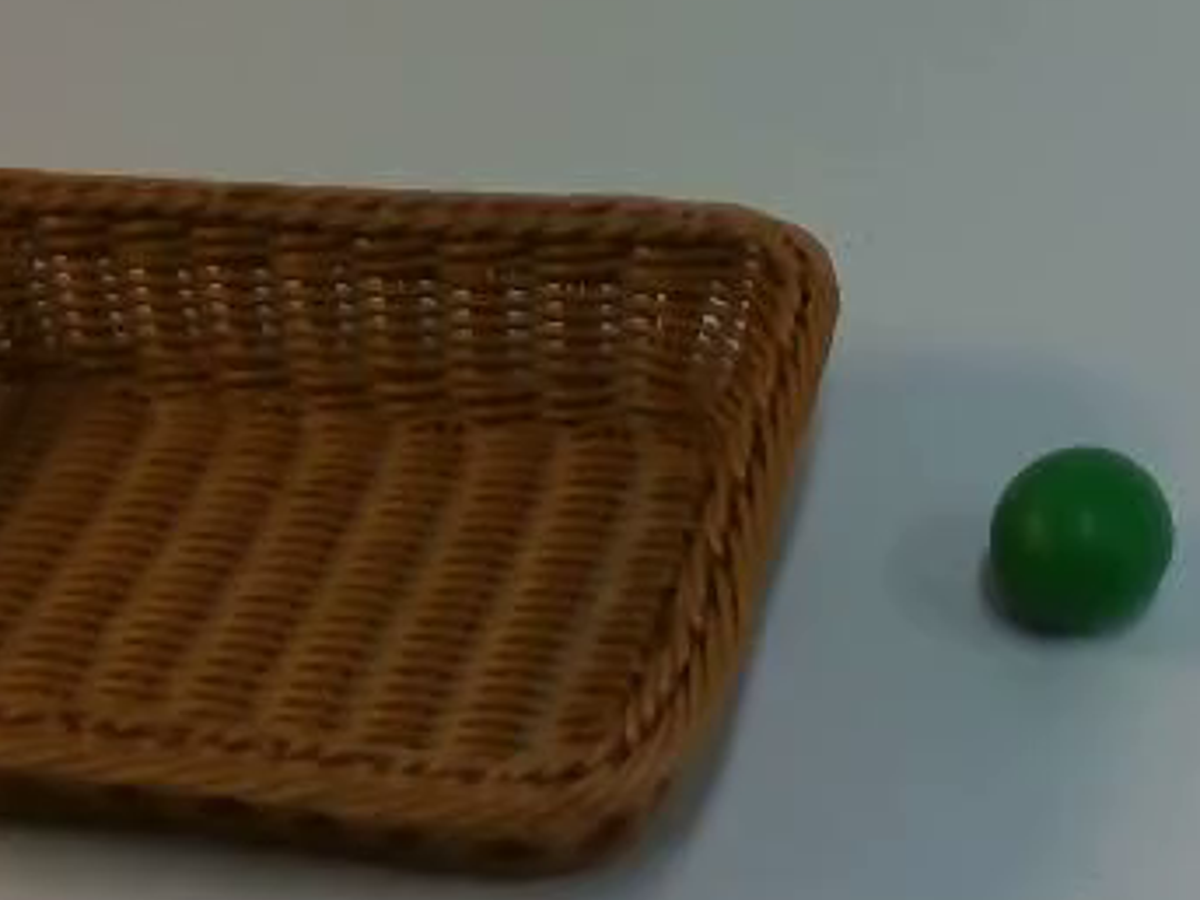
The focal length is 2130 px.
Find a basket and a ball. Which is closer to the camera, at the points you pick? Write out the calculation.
Basket: at (323, 204), depth ≈ 57.4 cm
Ball: at (1079, 544), depth ≈ 49.5 cm
Depths: 49.5 < 57.4
Answer: ball
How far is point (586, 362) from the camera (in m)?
0.577
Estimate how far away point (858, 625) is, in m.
0.531
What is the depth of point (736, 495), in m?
0.490
